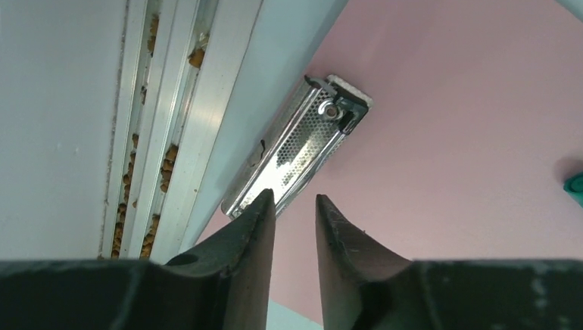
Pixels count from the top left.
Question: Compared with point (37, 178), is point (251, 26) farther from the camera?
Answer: no

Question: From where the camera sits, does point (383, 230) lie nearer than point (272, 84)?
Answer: no

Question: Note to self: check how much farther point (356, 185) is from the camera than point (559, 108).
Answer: 1.5 inches

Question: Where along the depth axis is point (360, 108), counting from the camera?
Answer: 5.2 inches

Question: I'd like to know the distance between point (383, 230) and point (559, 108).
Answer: 3.7 inches

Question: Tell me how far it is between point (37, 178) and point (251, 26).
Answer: 5.9 inches

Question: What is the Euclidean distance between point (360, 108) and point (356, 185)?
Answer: 1.7 inches

